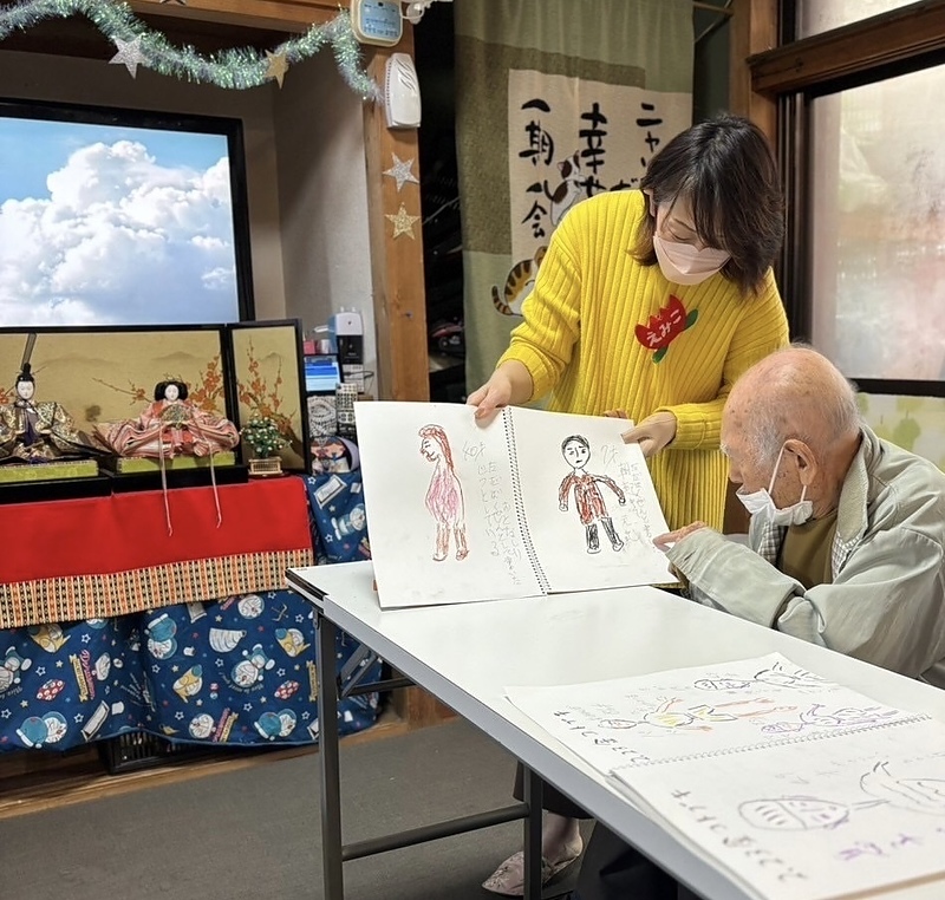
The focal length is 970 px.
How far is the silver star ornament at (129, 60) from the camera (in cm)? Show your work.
Opposite edges: (134, 38), (134, 78)
True size ≈ 9.7 cm
Size in pixels = 78 - 38 = 40 px
Distance = focal length · true size / size in pixels = 970 · 9.7 / 40 = 235.2 cm
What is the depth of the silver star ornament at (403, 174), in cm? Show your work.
Opposite edges: (397, 155), (397, 190)
True size ≈ 9.5 cm
Size in pixels = 190 - 155 = 35 px
Distance = focal length · true size / size in pixels = 970 · 9.5 / 35 = 263.3 cm
